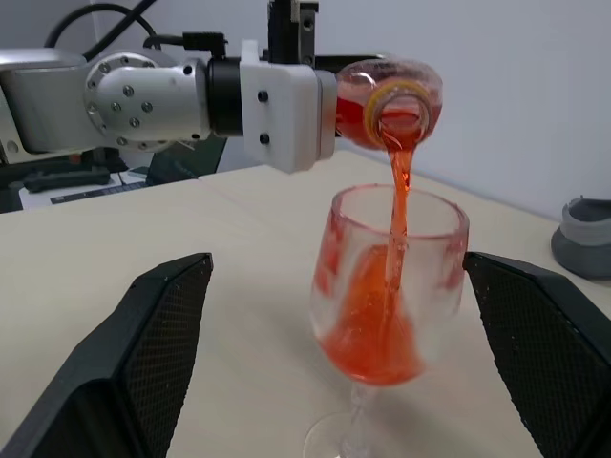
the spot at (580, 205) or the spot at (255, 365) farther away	spot at (580, 205)
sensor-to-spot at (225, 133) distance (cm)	21.6
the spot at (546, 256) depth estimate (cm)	48.4
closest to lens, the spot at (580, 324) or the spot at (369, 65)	spot at (580, 324)
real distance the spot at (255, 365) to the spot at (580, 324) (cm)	27.0
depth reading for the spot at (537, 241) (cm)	51.9
